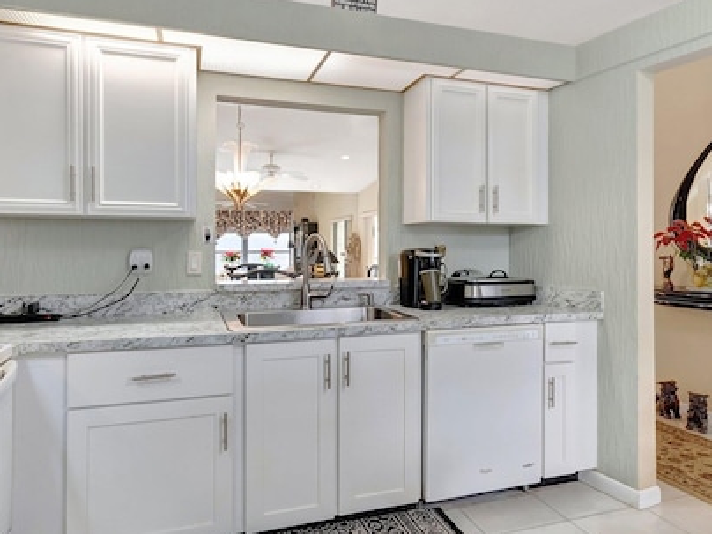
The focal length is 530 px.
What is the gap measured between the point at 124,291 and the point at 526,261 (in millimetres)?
2301

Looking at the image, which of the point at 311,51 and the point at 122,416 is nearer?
the point at 122,416

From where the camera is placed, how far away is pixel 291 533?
2324 millimetres

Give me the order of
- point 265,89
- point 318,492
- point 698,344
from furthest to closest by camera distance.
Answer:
1. point 698,344
2. point 265,89
3. point 318,492

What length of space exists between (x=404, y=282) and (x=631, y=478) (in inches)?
59.5

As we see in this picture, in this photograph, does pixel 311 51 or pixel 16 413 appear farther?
pixel 311 51

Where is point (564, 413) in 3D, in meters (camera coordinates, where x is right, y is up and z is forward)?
(1.09, -0.76, 2.73)

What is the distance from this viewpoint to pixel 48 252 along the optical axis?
100 inches

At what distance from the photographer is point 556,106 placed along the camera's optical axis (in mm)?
3027

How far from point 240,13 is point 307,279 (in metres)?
1.32

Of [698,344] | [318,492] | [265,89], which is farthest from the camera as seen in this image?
[698,344]

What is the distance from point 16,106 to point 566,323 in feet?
8.85

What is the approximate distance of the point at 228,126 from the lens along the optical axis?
5525 millimetres

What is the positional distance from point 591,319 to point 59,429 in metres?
2.46

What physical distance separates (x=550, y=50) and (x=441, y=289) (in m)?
1.46

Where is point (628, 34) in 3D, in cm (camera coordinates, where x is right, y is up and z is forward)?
(136, 116, 257)

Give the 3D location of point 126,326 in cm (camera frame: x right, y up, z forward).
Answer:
(-96, -25, 228)

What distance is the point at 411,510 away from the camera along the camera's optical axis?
252cm

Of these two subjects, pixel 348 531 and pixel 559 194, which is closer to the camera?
pixel 348 531

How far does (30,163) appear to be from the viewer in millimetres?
2241

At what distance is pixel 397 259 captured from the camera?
10.3ft

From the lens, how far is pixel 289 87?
289 centimetres

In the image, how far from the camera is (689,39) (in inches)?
89.9
